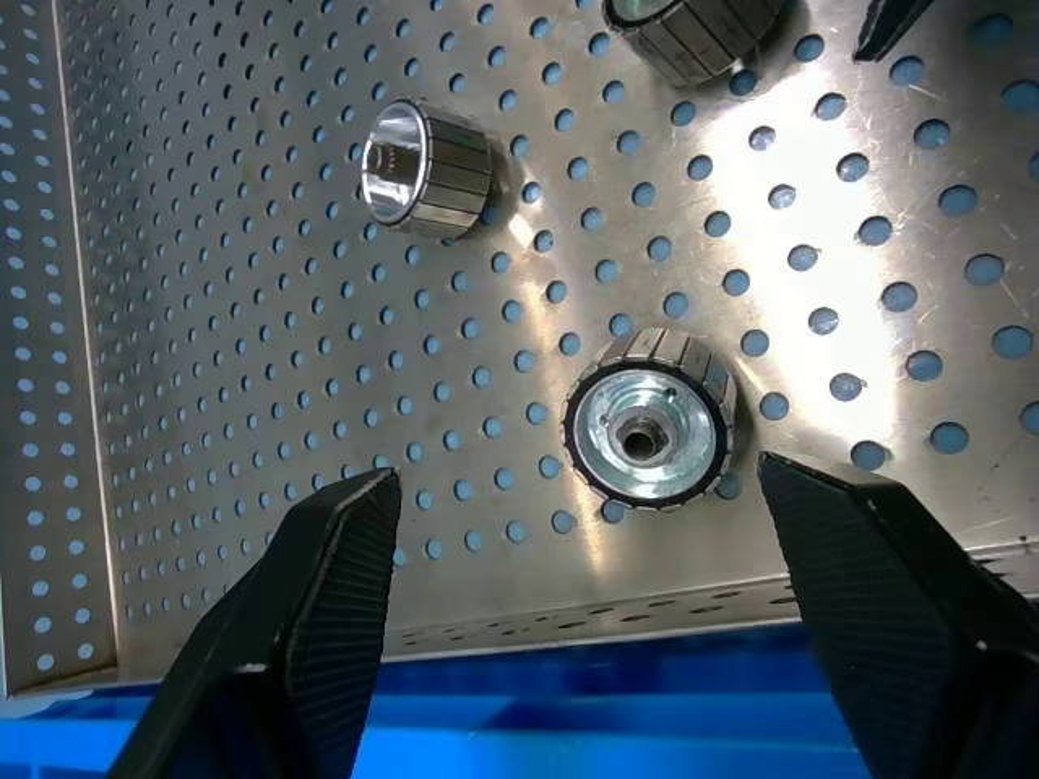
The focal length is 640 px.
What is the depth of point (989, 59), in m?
0.125
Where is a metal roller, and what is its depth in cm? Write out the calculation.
Position in the image: (646, 414)
Endpoints: (563, 412), (732, 424)
Size in the image = √((732 - 563)² + (424 - 412)²) = 169 px
True size ≈ 3.6 cm
Depth = focal length · true size / size in the image = 640 · 3.6 / 169 = 13.6 cm
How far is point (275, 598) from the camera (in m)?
0.068
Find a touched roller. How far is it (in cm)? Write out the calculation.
Position in the image: (427, 154)
Endpoints: (364, 156), (489, 181)
Size in the image = √((489 - 364)² + (181 - 156)²) = 127 px
True size ≈ 3.6 cm
Depth = focal length · true size / size in the image = 640 · 3.6 / 127 = 18.1 cm
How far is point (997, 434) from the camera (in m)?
0.124
